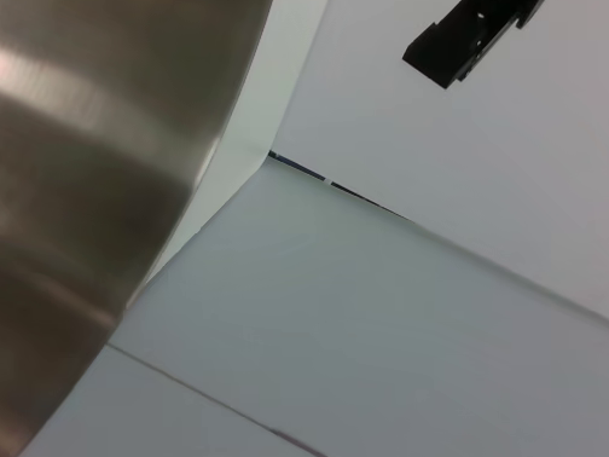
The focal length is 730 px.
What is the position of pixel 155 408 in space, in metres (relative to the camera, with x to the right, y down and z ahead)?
(-0.108, 0.129, 0.529)

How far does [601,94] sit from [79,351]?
654 mm

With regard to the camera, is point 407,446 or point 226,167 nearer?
point 407,446

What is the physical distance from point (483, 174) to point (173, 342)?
0.410 m

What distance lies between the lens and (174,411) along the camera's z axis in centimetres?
53.3

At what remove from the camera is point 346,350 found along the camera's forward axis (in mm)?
654

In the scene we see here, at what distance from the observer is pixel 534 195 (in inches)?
31.88

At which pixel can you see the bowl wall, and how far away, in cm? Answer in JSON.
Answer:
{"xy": [50, 165], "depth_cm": 24.4}

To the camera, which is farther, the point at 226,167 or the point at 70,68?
the point at 226,167

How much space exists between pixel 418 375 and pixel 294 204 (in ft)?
0.846

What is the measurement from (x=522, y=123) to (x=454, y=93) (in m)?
0.077

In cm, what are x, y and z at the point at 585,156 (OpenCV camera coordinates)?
(29.2, -7.5, 77.3)

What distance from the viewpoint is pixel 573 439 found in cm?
66.0

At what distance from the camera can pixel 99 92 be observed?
0.246 metres

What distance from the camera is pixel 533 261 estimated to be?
2.772ft

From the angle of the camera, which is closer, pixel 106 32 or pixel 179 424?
pixel 106 32

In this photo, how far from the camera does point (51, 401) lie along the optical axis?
21.1 centimetres

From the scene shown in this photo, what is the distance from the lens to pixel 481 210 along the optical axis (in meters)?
0.838
